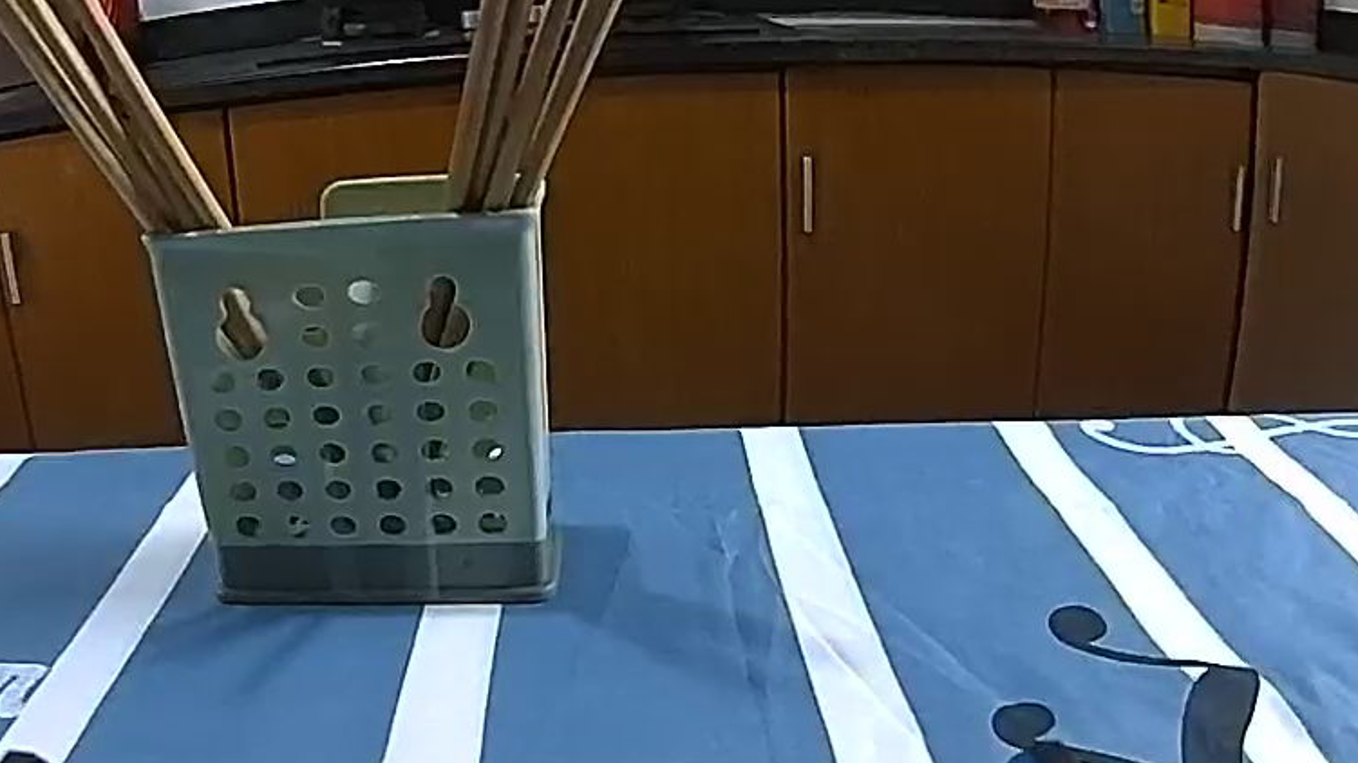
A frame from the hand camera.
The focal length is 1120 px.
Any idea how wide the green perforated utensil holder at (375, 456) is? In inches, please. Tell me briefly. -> roughly 5.0in
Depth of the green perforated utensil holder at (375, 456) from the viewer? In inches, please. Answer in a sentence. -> Its depth is about 14.9in.
